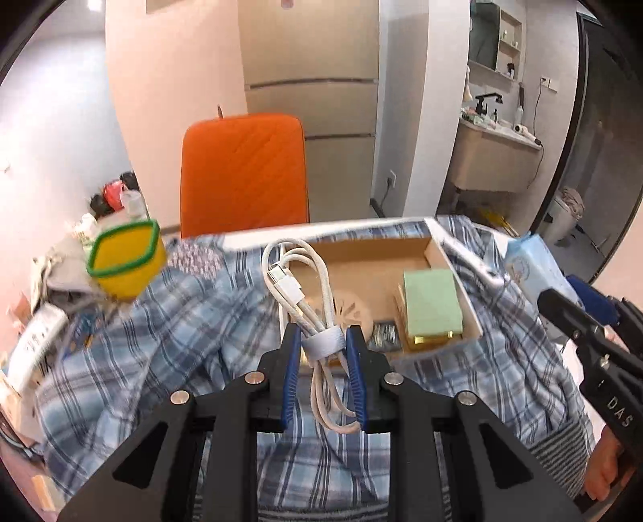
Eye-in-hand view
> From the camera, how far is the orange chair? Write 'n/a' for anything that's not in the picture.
The orange chair appears at a camera distance of 55.5cm.
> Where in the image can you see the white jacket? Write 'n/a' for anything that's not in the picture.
n/a
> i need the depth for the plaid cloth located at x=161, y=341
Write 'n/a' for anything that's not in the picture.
Seen from the camera, the plaid cloth located at x=161, y=341 lies at a depth of 22.0cm.
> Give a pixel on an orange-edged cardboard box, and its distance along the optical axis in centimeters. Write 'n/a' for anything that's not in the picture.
n/a
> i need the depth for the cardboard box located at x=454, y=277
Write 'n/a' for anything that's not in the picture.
The camera depth at the cardboard box located at x=454, y=277 is 31.4cm.
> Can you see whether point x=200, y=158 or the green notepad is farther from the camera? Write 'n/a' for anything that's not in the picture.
Measured from the camera, the farther of point x=200, y=158 and the green notepad is point x=200, y=158.
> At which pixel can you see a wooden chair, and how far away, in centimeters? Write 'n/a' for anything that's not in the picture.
n/a
